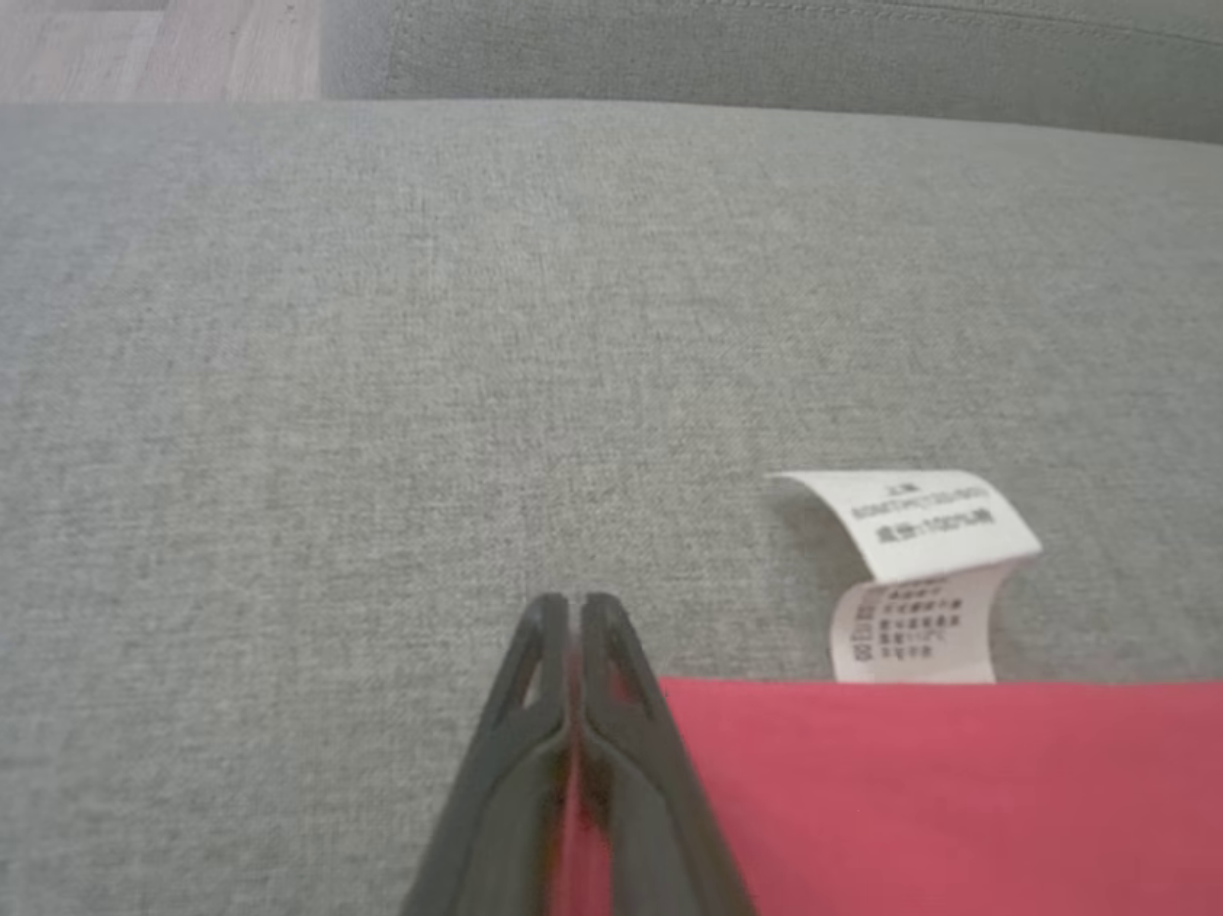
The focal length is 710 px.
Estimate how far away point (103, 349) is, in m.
0.13
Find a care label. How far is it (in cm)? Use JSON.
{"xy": [920, 581], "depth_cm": 10.9}
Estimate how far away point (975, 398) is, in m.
0.14
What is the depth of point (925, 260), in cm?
15.6
